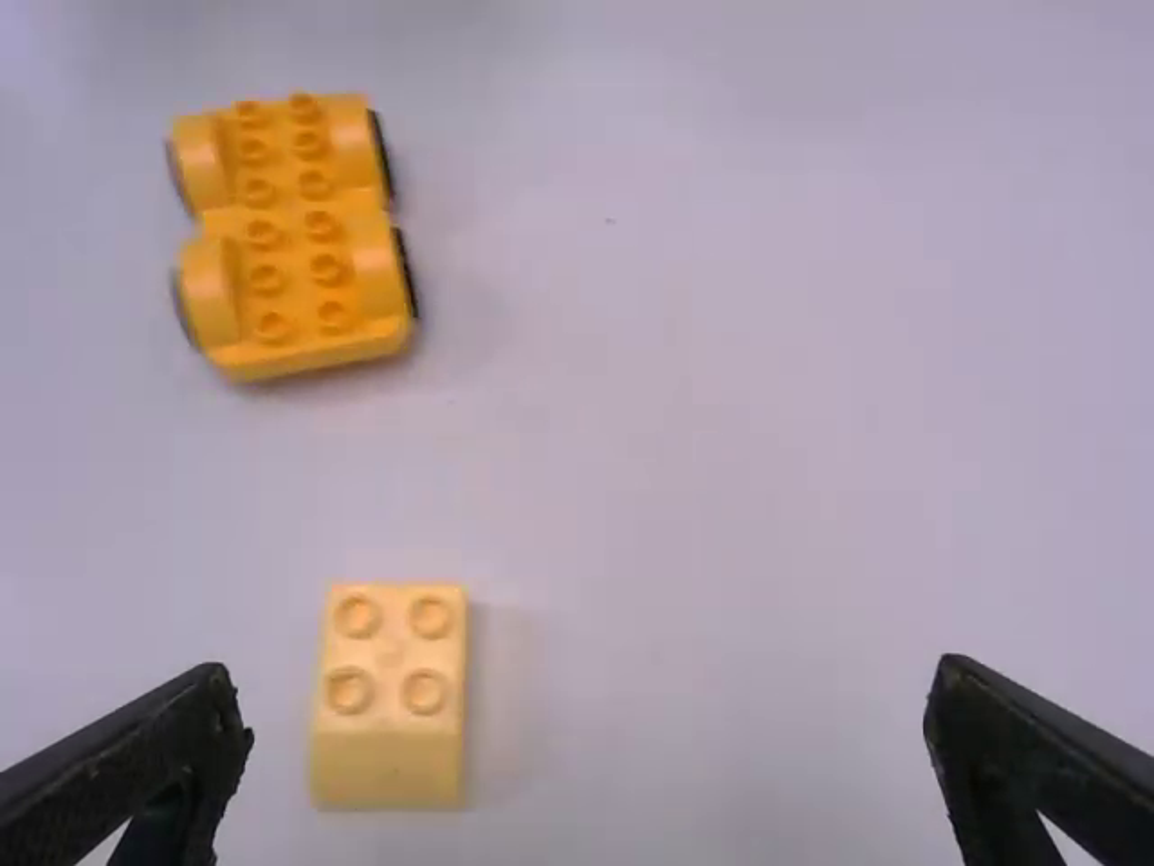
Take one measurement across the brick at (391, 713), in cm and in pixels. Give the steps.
Physical span ≈ 4.8 cm
Endpoints: (390, 809), (394, 584)
Span in the image = √((394 − 390)² + (809 − 584)²) = 225 px
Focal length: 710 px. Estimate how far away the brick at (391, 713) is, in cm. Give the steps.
Depth = focal length × physical span / span in the image = 710 × 4.8 / 225 = 15.1 cm
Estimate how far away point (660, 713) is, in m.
0.173
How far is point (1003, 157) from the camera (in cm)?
26.3
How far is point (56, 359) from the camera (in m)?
0.202
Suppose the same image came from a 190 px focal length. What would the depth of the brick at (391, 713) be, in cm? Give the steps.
Depth = focal length × physical span / span in the image = 190 × 4.8 / 225 = 4.1 cm
